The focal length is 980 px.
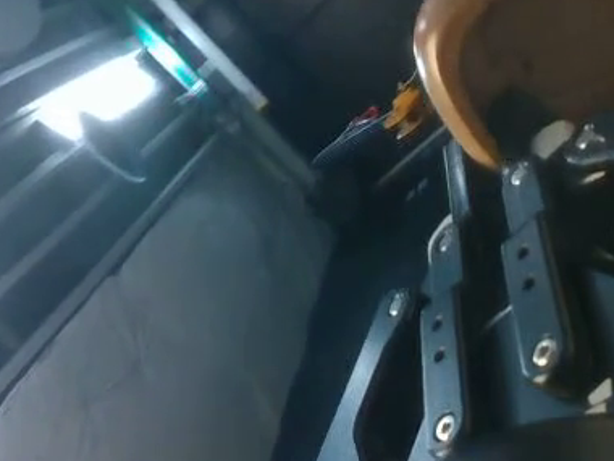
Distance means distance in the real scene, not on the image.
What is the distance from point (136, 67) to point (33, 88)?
0.827 metres

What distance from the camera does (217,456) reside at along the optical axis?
122.30 inches

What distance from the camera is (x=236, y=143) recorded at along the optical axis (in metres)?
4.674

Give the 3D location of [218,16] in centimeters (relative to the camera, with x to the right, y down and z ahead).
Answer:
(-40.8, -100.0, 474.5)

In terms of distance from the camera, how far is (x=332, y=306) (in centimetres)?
410.1

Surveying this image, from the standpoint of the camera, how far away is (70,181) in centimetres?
351.6

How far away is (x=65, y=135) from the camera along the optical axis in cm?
364.6

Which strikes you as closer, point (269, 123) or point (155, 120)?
point (155, 120)

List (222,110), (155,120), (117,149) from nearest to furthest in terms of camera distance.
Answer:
(117,149) < (155,120) < (222,110)

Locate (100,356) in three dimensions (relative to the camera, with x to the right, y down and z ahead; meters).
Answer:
(-0.616, 0.380, 3.005)

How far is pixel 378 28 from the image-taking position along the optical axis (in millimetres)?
4723

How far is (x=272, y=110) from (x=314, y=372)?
165.6cm

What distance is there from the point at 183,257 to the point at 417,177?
4.626ft

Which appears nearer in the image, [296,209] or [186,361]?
[186,361]

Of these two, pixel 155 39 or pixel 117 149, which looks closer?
pixel 117 149

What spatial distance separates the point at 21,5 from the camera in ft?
11.480

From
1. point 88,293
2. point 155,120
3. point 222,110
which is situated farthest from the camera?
point 222,110

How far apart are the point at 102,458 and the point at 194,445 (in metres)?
0.385

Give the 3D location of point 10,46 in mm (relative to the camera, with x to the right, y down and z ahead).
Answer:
(-974, -606, 3407)

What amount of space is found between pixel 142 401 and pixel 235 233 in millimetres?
1230

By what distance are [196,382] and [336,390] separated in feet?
1.600

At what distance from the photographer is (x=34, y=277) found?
3068 millimetres

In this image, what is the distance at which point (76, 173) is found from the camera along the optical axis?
3.586 m
